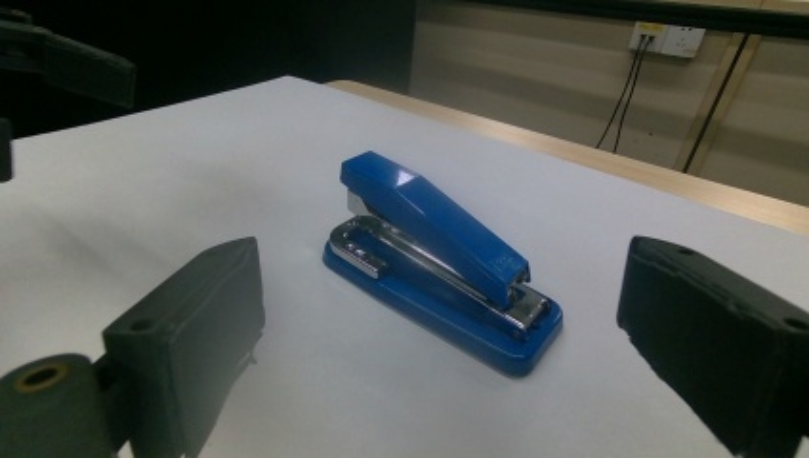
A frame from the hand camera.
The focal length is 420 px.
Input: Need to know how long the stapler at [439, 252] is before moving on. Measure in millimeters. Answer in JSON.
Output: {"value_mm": 131}
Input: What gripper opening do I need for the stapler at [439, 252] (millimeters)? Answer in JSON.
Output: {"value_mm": 59}
